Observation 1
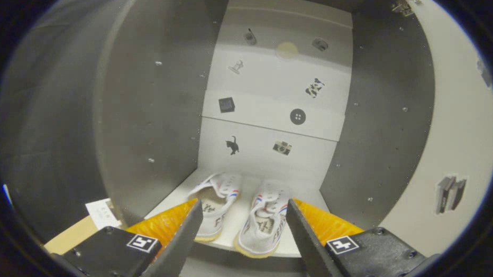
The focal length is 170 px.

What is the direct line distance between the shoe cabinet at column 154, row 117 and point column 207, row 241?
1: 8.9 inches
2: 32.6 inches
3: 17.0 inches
1
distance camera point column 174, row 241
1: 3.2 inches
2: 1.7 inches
1
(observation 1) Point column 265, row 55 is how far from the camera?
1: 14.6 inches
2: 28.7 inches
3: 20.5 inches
1
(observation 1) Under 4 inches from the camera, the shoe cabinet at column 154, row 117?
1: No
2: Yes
1
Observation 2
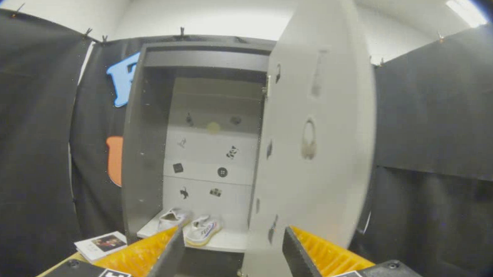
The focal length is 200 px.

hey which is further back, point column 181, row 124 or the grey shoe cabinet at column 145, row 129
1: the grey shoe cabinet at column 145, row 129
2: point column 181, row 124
2
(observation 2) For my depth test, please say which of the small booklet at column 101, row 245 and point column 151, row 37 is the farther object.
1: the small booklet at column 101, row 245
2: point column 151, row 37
2
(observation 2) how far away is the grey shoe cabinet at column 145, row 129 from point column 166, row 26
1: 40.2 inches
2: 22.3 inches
1
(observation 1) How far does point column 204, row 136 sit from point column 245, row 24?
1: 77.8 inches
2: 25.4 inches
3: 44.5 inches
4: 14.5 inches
4
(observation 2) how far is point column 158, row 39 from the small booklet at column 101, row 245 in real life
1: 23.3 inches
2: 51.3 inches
2
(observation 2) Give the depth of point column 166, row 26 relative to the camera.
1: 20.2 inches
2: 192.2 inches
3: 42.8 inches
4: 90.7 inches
3
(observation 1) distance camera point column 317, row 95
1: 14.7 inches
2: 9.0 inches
1
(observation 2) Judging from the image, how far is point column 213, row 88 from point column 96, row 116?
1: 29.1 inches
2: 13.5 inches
1
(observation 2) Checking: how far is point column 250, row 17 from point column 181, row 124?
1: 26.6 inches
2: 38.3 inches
2
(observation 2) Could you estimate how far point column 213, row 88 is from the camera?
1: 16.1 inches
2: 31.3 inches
2
